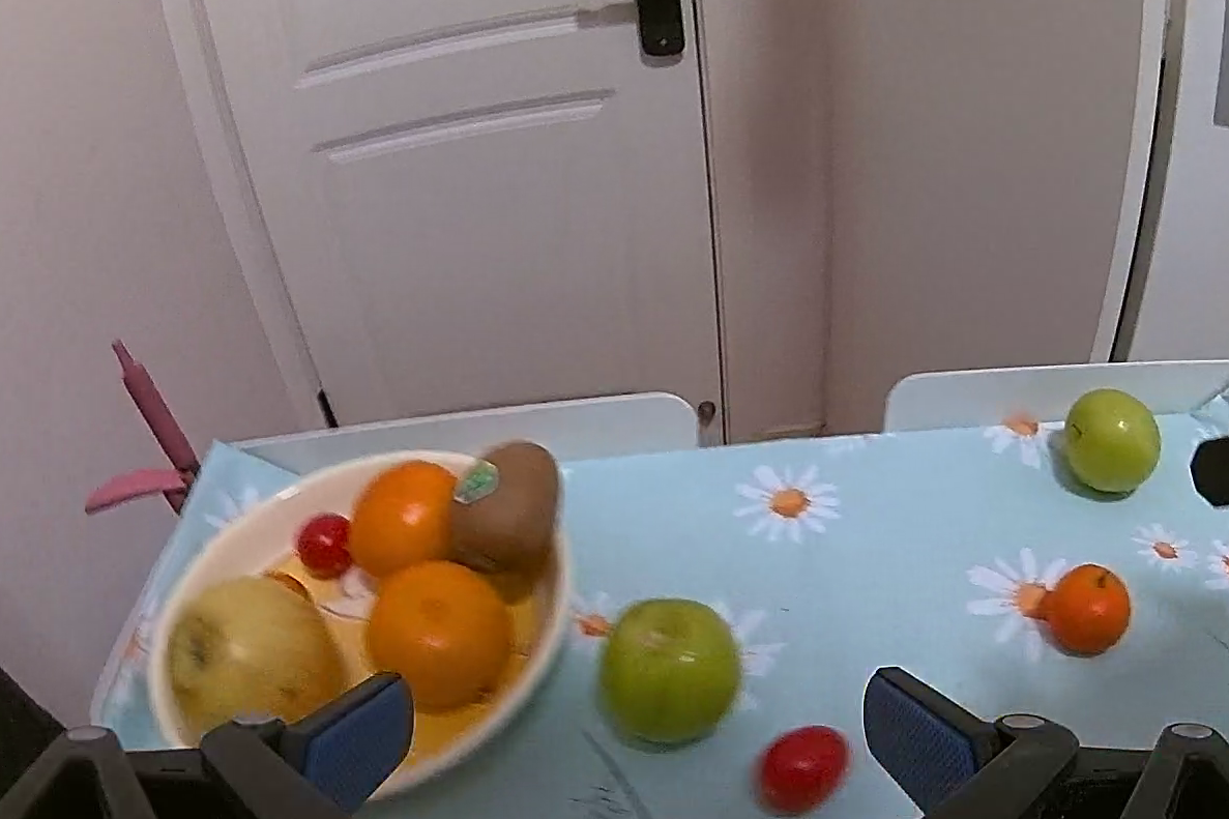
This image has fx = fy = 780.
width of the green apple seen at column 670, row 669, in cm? 5.2 cm
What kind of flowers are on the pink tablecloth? The tablecloth is light blue, with daisies.
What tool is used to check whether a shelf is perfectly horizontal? A spirit level
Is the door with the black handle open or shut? Shut
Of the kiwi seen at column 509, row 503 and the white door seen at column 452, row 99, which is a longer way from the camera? The white door
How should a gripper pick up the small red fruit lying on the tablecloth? Gently, with a light squeeze so it isn't crushed
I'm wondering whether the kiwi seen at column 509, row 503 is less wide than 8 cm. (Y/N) Y
